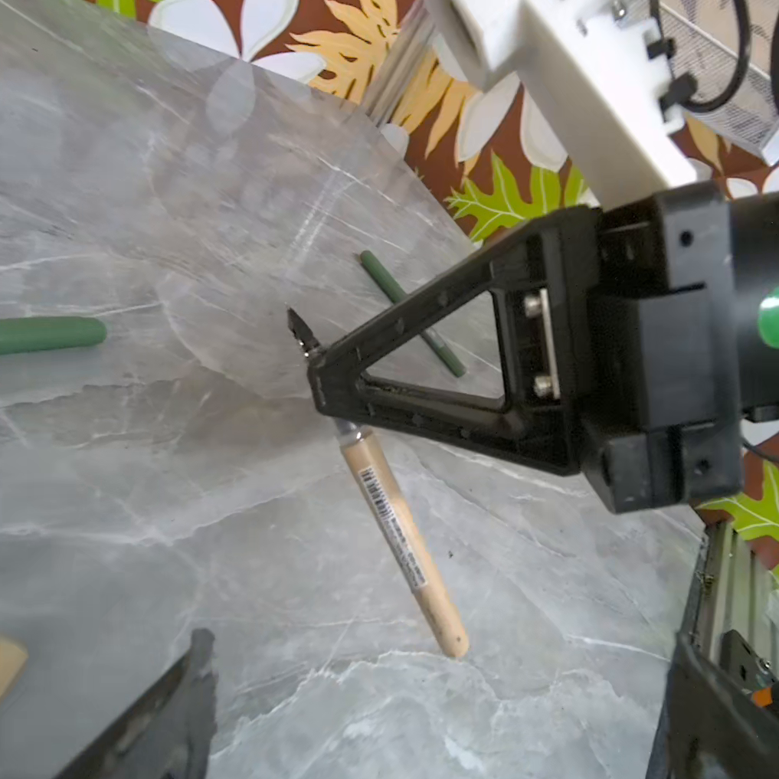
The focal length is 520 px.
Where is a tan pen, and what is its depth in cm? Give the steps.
Pixel: (364, 456)
Edges: (348, 420), (458, 657)
Apparent size = sqrt((458 - 348)^2 + (657 - 420)^2) = 261 px
Physical size: about 8.4 cm
Distance from the camera = focal length * physical size / apparent size = 520 * 8.4 / 261 = 16.7 cm
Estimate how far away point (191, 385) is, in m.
0.276
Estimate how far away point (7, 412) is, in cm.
21.1
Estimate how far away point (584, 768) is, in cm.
28.4
